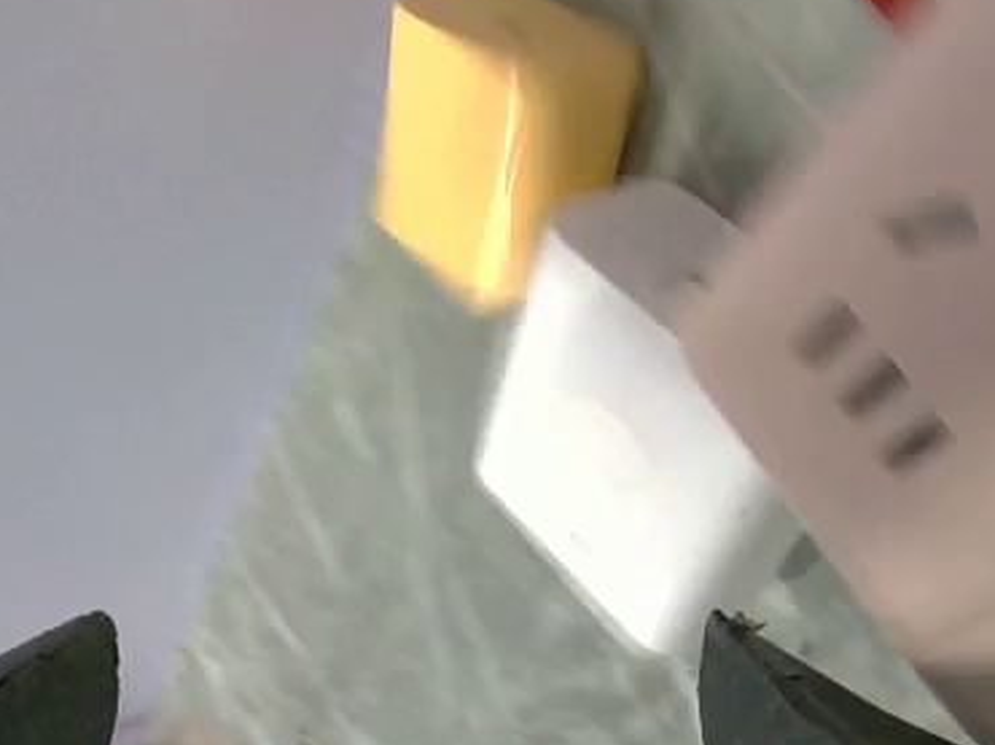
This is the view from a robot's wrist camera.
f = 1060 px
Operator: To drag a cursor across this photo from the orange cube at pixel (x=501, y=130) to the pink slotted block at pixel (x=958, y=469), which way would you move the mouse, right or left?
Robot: right
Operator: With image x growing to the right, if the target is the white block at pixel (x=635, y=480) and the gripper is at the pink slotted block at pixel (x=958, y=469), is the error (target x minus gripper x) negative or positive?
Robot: negative
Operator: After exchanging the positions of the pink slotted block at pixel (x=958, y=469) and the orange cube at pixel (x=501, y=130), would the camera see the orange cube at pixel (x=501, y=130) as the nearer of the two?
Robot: yes
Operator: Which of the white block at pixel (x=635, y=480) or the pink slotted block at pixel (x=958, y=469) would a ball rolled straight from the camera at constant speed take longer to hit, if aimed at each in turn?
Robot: the white block
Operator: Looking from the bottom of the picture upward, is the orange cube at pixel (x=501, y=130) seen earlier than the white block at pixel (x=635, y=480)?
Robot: no
